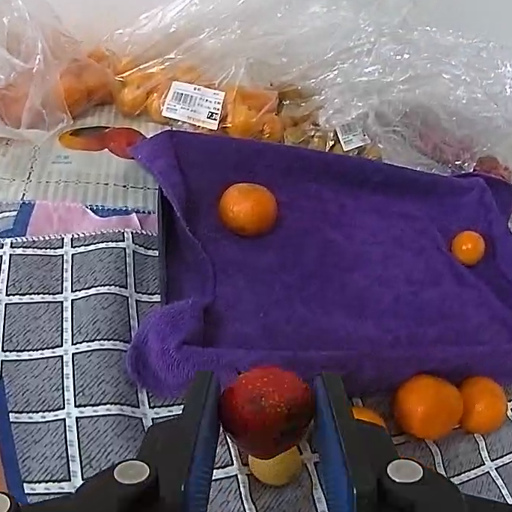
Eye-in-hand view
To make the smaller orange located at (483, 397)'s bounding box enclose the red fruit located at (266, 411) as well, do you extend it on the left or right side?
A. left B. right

A

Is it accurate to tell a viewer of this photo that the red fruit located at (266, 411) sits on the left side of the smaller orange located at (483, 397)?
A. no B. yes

B

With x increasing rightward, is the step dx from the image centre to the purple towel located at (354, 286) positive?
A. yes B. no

A

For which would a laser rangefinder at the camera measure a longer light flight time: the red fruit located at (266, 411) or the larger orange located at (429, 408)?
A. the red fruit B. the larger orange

B

